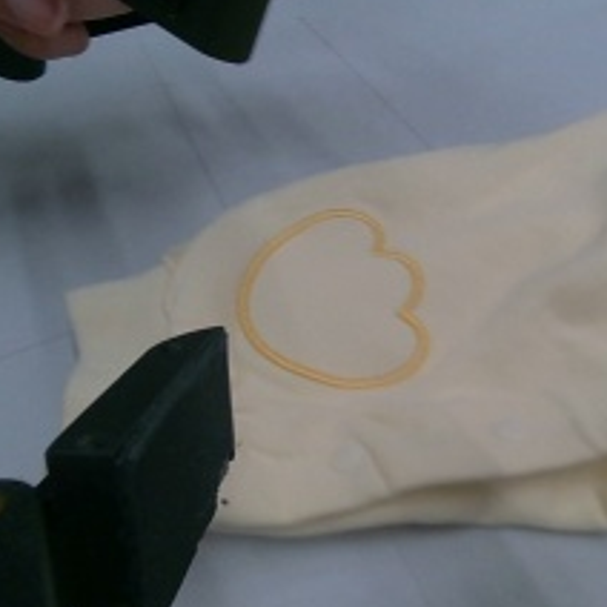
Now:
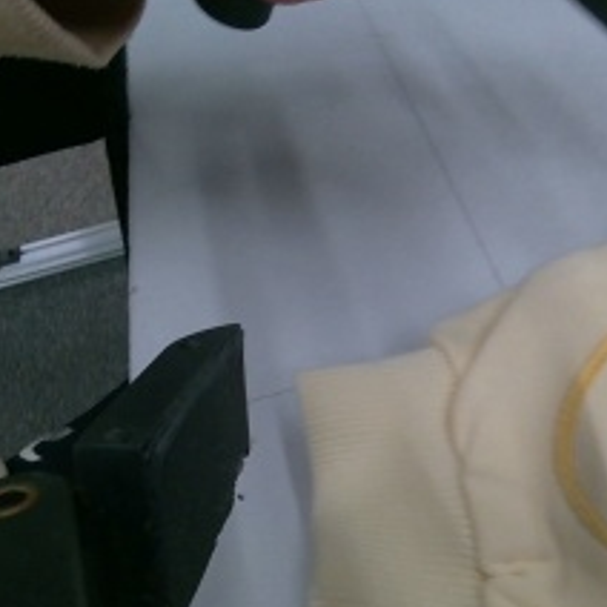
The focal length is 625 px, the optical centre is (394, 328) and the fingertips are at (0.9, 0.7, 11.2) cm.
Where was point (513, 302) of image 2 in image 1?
[206, 229]
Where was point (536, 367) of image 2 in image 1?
[221, 264]
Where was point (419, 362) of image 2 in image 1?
[150, 275]
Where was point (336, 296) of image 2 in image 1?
[119, 264]
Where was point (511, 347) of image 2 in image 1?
[204, 256]
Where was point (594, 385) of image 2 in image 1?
[260, 271]
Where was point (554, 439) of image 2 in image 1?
[233, 305]
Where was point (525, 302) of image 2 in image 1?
[214, 228]
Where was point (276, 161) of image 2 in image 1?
[75, 182]
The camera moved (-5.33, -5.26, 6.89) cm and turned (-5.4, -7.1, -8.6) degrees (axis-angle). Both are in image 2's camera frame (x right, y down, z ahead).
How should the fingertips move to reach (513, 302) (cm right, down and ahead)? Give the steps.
Same point in image 1: (206, 229)
Lens distortion: small
Without the rotation = (206, 229) rotated by (5.4, 7.1, 8.6) degrees = (306, 150)
Parallax in x = 306 - 513 = -207 px
Pixels from centre = 306 - 394 = -88 px
Depth = (focal length × move right - pixels from centre × move ahead) / parallax = (625 × (-5.33) - (-88) × 6.89) / (-207) = (-3331.25 - (-606.32)) / (-207) = -2724.93 / (-207) = 13.2 cm
Right of the camera = (x - centre x) × depth / focal length = (513 - 394) × 13.2 / 625 = 2.5 cm
Down from the camera = (y - centre y) × depth / focal length = (302 - 328) × 13.2 / 625 = -0.5 cm
From the fingertips = (right, down, depth) - fingertips = (2.5, -0.5, 13.2) - (0.9, 0.7, 11.2) = (1.6, -1.2, 2.0) cm
Would the fingertips close on that exact spot? no
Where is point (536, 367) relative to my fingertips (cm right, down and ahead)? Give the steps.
Same point in image 1: (221, 264)
Lens distortion: small
Without the rotation = (221, 264) rotated by (5.4, 7.1, 8.6) degrees = (315, 187)
Parallax in x = 315 - 536 = -221 px
Pixels from centre = 315 - 394 = -79 px
Depth = (focal length × move right - pixels from centre × move ahead) / parallax = (625 × (-5.33) - (-79) × 6.89) / (-221) = (-3331.25 - (-544.31)) / (-221) = -2786.94 / (-221) = 12.6 cm
Right of the camera = (x - centre x) × depth / focal length = (536 - 394) × 12.6 / 625 = 2.9 cm
Down from the camera = (y - centre y) × depth / focal length = (367 - 328) × 12.6 / 625 = 0.8 cm
From the fingertips = (right, down, depth) - fingertips = (2.9, 0.8, 12.6) - (0.9, 0.7, 11.2) = (2.0, 0.1, 1.4) cm
Would the fingertips close on that exact spot? maybe
